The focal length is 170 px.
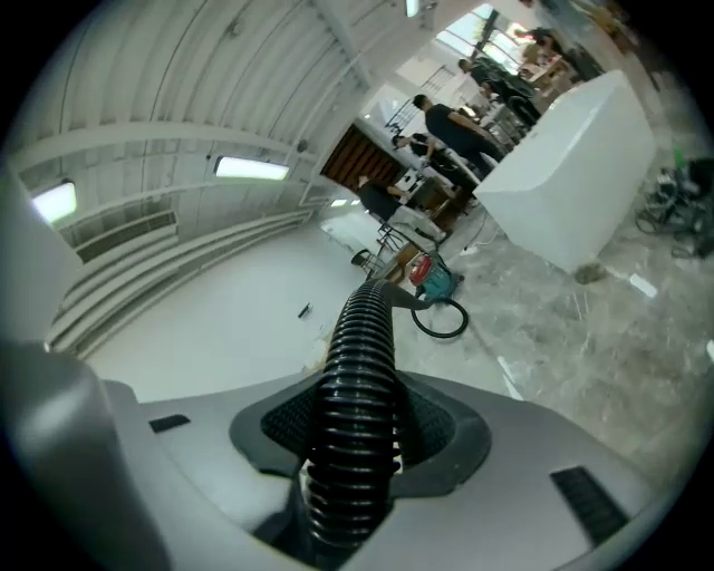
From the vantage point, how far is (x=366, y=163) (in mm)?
3612

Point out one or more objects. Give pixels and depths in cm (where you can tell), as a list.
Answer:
- vacuum cleaner (438,279): 146.5 cm
- hose (364,367)

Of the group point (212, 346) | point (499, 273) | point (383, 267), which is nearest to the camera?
point (499, 273)

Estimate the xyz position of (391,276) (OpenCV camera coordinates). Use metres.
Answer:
(0.638, -0.228, 3.375)

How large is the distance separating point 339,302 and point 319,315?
555mm

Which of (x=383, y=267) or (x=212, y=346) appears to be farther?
(x=383, y=267)

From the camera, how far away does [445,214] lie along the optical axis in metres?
2.73

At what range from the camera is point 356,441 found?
69 millimetres

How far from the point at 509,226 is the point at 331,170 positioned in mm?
3659

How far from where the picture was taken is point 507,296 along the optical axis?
3.073ft

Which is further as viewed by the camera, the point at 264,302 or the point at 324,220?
the point at 324,220

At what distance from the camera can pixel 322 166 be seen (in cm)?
299.9

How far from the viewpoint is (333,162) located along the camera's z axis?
3215 millimetres

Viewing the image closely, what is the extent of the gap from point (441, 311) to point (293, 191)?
3545 millimetres

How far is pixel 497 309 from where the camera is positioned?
956 mm

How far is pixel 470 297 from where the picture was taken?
4.151 feet

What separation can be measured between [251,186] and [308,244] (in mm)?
1798

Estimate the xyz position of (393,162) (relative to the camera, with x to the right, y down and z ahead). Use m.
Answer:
(0.892, -3.310, 3.833)
